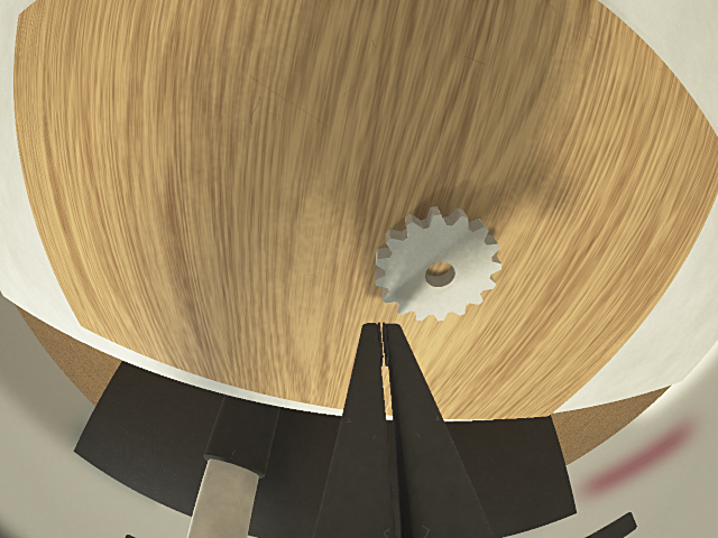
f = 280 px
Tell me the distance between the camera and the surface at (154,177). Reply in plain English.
The depth of the surface at (154,177) is 3.7 in.
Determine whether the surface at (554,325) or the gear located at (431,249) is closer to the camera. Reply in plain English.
The nearer to the camera, of the surface at (554,325) and the gear located at (431,249), is the gear located at (431,249).
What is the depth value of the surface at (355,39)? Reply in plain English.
Measured from the camera, the surface at (355,39) is 2.6 in away.
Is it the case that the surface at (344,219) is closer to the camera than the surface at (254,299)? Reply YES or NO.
YES
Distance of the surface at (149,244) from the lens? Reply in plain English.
In this image, the depth of the surface at (149,244) is roughly 4.5 in.
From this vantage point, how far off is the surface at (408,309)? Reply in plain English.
The distance between the lens and the surface at (408,309) is 4.6 in.
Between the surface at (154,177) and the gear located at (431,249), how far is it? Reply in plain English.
The segment joining the gear located at (431,249) and the surface at (154,177) has a length of 4.6 in.
